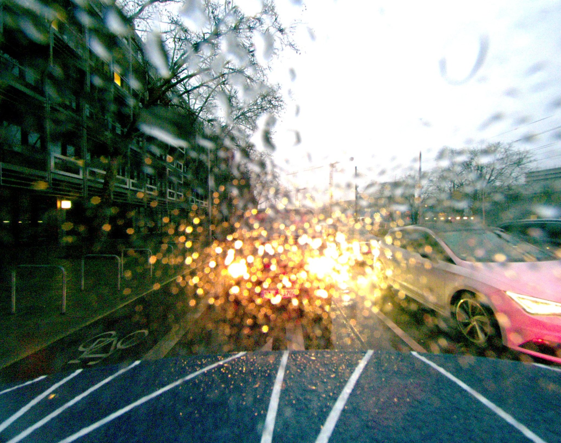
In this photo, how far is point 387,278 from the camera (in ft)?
16.4

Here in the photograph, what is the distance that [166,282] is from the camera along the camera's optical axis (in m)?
7.48

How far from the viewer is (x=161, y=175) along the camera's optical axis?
30.2 metres

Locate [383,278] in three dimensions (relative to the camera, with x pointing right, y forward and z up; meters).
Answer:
(2.21, 5.20, -1.21)

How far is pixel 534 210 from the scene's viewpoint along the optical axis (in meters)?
40.1

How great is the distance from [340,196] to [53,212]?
120ft

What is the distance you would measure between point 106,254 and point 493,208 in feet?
207

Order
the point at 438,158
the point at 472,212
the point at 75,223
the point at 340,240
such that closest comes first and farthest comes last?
1. the point at 340,240
2. the point at 75,223
3. the point at 438,158
4. the point at 472,212

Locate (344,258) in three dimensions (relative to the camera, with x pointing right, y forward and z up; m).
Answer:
(2.55, 9.66, -1.45)

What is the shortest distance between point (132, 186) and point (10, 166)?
887 centimetres

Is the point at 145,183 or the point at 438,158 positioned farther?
the point at 438,158

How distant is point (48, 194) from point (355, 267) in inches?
704

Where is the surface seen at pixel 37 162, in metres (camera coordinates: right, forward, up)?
(-13.74, 14.62, 3.33)

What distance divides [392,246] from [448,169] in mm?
62586

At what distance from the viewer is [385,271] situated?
5.12 metres

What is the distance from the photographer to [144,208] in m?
24.0

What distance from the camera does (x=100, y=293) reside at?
615cm

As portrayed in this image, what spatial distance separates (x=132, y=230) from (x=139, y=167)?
631 centimetres

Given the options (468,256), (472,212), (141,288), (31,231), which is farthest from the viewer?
(472,212)

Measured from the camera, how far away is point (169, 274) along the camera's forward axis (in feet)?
28.4

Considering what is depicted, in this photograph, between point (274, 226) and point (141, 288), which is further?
point (141, 288)

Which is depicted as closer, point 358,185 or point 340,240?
point 340,240

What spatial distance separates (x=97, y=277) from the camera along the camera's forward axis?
8131mm
